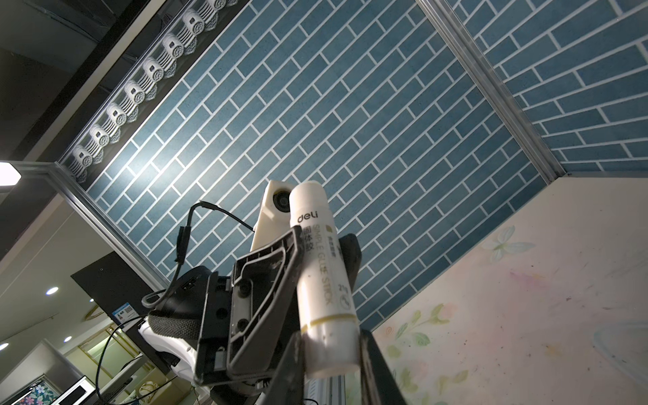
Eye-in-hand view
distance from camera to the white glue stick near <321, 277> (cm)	10
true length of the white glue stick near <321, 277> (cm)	9
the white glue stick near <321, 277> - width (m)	0.02
